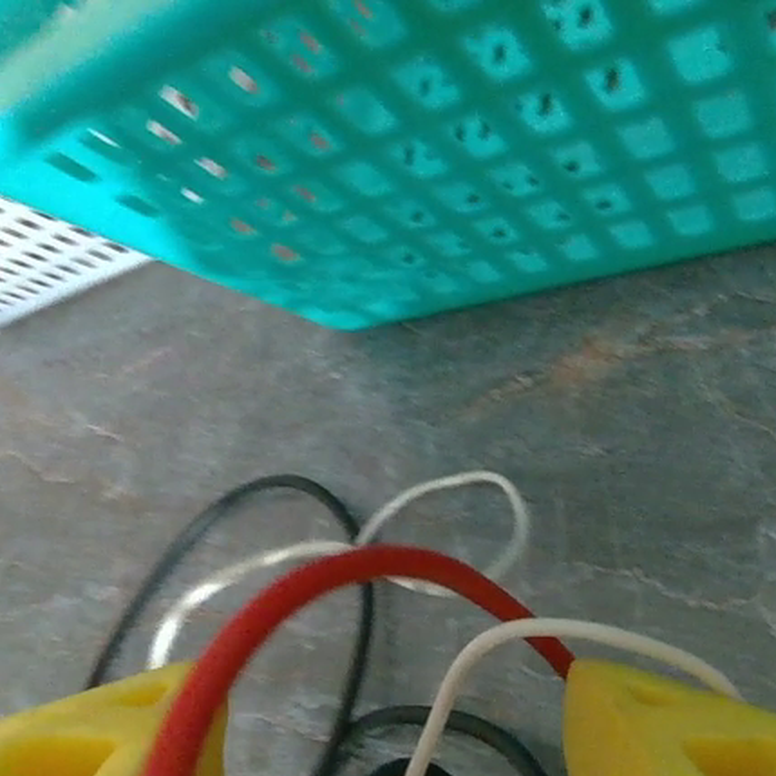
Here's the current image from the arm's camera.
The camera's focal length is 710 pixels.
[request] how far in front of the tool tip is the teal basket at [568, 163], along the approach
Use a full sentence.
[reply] Along where the gripper points, the separation between its tips and the teal basket at [568, 163] is 4.7 cm.
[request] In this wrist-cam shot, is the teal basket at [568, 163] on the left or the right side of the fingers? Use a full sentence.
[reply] To reach the teal basket at [568, 163], the hand has to go right.
